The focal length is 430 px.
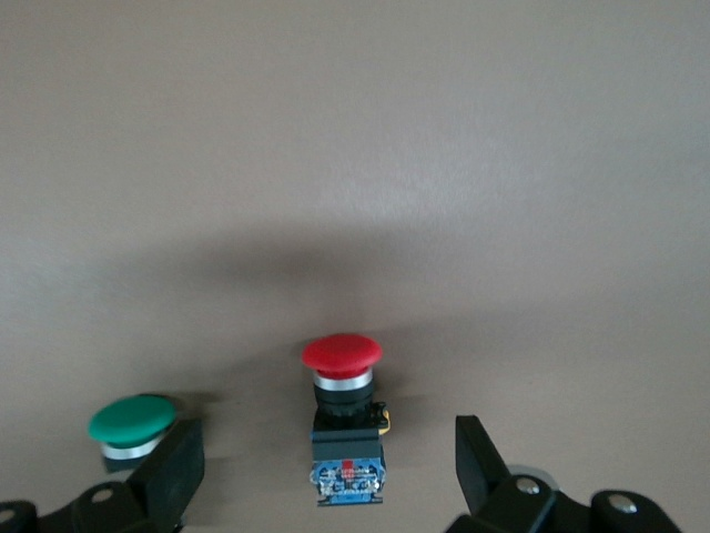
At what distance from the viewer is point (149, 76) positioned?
0.214m

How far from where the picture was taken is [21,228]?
0.222 metres

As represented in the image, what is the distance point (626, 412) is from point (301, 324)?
0.185 meters

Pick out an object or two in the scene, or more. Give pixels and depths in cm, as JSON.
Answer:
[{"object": "same-shaped green-capped button", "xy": [131, 429], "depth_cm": 20.8}, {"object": "red button", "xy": [342, 422], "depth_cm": 21.1}]

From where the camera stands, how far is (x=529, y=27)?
213 millimetres

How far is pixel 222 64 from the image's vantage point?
0.703ft

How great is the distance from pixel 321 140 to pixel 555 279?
0.142 m

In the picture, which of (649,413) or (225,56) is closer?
(225,56)

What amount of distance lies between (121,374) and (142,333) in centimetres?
2.6

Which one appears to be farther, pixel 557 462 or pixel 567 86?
pixel 557 462

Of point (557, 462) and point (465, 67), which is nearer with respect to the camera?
point (465, 67)

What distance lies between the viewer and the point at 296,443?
0.236 metres

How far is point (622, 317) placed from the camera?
0.229m

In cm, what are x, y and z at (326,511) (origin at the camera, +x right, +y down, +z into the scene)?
(-1.7, 13.6, 23.9)

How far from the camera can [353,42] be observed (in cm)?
21.3

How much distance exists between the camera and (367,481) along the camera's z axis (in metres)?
0.211

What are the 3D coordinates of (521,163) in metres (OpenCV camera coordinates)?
(0.085, -0.054, 0.220)

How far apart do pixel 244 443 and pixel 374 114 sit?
0.619 feet
